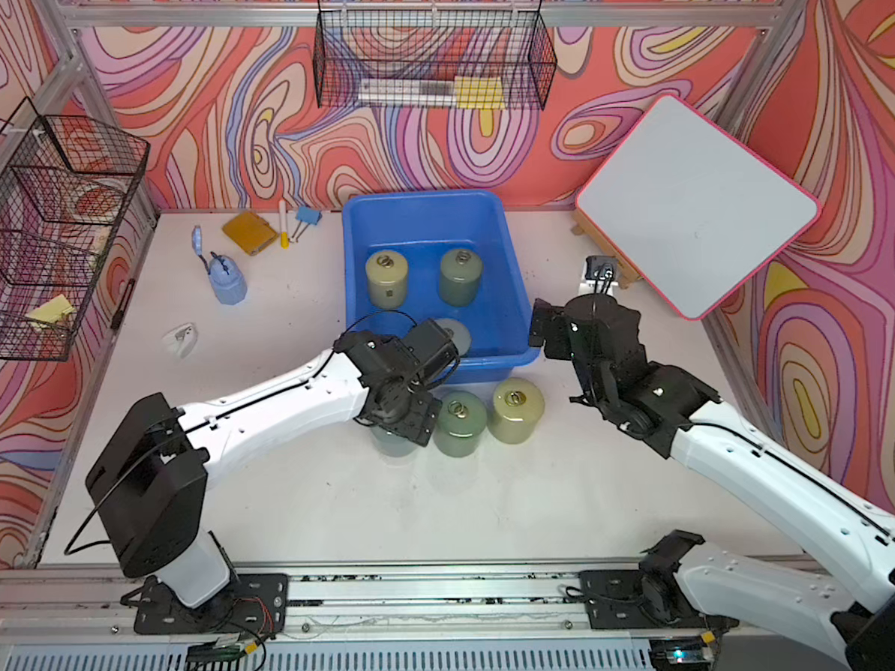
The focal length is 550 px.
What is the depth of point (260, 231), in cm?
117.9
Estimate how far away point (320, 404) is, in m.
0.517
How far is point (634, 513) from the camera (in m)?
0.830
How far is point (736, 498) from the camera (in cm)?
50.3
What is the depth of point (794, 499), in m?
0.458
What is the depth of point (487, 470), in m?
0.872
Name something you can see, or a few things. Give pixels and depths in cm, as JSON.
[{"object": "yellow-green tea canister", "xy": [518, 402], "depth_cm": 83.6}, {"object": "white board pink frame", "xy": [694, 213], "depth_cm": 114.3}, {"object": "blue binder clip", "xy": [306, 216], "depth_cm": 120.7}, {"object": "yellow sticky note pad", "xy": [252, 234], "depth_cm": 117.3}]
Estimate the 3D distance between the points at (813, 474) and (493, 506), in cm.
46.0
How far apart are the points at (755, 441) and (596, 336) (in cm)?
16.4
